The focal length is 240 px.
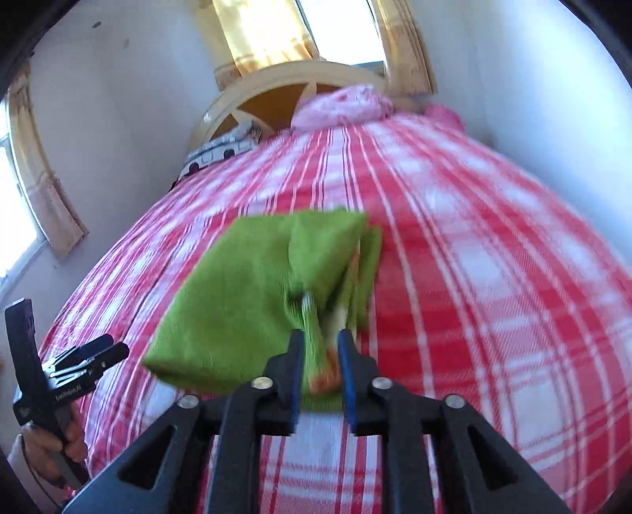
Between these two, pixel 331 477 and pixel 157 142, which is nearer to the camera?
pixel 331 477

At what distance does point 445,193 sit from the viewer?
30.2 cm

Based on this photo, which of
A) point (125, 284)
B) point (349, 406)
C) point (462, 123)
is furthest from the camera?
point (462, 123)

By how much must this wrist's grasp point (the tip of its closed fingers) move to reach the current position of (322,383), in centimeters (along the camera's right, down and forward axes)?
(0.1, 2.1, -0.1)

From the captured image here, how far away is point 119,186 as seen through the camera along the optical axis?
1.240 metres

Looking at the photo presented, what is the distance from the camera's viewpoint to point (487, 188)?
29.2 centimetres

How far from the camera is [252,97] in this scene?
3.602 ft

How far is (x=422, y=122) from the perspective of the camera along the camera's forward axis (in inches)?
29.22

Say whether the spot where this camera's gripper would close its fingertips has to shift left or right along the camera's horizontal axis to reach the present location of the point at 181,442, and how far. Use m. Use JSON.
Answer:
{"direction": "left", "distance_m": 0.038}

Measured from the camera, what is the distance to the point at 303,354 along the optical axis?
0.099 metres

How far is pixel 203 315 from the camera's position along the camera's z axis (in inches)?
7.30

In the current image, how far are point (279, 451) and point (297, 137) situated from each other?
1066mm

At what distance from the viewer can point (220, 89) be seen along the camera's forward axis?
1069 mm

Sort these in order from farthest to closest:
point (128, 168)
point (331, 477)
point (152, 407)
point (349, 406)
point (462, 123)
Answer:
1. point (128, 168)
2. point (462, 123)
3. point (152, 407)
4. point (331, 477)
5. point (349, 406)

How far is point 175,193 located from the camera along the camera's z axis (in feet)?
2.854

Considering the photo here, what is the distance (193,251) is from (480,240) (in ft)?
1.342

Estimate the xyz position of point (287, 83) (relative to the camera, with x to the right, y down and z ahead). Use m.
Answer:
(-0.172, -1.073, 1.040)

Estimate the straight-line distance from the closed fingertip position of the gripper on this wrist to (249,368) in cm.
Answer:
5.5

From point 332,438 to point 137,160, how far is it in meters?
2.118

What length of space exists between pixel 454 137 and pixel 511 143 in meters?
0.994

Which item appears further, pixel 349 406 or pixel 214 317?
pixel 214 317

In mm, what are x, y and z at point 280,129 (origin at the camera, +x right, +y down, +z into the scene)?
(-221, -856, 1226)

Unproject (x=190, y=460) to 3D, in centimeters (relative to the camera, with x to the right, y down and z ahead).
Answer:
(-3.4, 4.8, 4.6)

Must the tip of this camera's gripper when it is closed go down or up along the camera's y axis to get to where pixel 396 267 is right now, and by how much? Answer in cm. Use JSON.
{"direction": "up", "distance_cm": 4.7}

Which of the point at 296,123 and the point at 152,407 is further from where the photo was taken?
the point at 296,123

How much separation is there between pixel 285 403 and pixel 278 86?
4.896ft

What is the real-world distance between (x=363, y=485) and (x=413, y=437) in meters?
0.083
